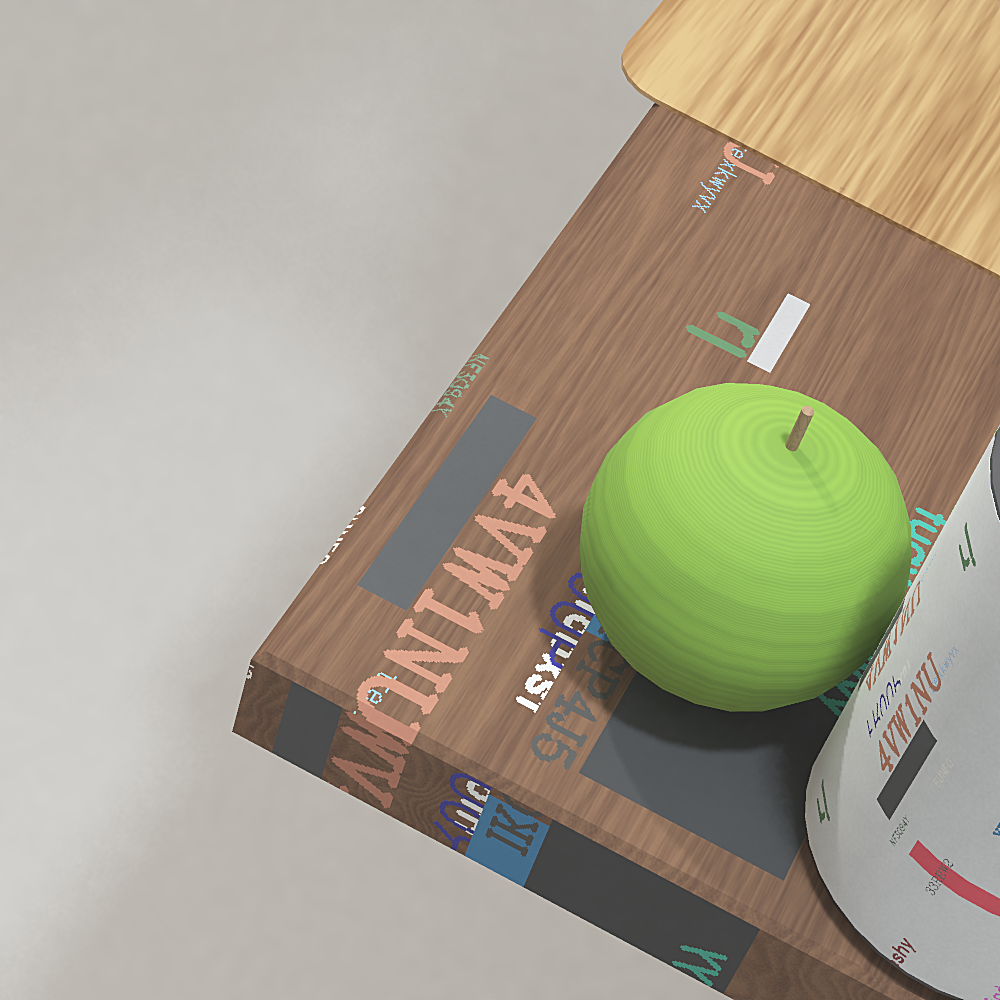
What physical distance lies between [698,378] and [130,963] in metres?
0.742

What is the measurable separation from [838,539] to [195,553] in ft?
3.164

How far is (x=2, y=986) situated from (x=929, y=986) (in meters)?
0.815

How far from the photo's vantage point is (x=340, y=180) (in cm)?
165.4

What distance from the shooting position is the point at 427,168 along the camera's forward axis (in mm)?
1680

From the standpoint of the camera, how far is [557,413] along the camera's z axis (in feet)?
1.898

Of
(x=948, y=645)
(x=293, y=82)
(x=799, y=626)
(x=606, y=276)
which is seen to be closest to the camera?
(x=948, y=645)

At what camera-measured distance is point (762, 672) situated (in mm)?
500

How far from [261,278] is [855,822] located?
44.33 inches

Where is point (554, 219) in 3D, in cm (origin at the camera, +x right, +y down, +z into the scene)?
(3.5, -17.9, 167.6)

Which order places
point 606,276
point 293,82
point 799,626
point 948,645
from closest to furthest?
point 948,645 → point 799,626 → point 606,276 → point 293,82

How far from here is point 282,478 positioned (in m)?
1.481

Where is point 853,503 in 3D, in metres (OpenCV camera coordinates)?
(0.067, 0.001, 0.499)

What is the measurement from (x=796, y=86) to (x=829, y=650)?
0.218m

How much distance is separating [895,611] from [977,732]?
6.3 cm

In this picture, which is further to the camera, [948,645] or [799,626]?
[799,626]

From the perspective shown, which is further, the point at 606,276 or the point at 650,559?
the point at 606,276

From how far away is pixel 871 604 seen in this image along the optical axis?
1.647 ft

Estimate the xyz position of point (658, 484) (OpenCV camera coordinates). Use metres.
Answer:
(0.030, -0.003, 0.500)

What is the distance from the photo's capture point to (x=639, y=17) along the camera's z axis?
1.834 meters

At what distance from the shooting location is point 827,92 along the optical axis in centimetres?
67.4

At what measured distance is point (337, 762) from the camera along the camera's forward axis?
20.76 inches

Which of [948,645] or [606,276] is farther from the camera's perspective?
[606,276]
